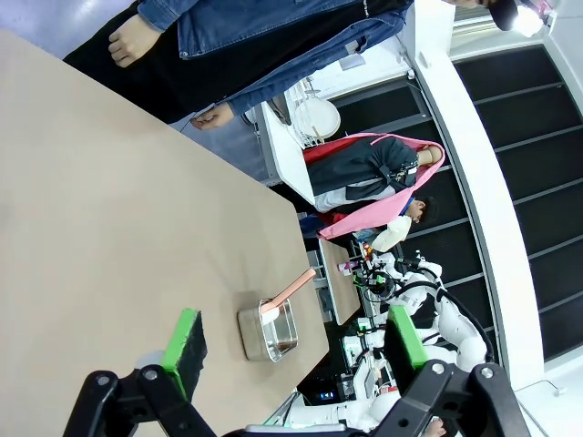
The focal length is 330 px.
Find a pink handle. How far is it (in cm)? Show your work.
Location: (311, 272)
Edges: (261, 313), (314, 270)
Span in pixels = sqrt((314 - 261)^2 + (313 - 270)^2) = 68 px
Physical span ≈ 13.6 cm
Distance = focal length * physical span / span in pixels = 330 * 13.6 / 68 = 66.0 cm
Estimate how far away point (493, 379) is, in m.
0.088
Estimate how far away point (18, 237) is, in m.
0.249
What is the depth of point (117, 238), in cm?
39.0
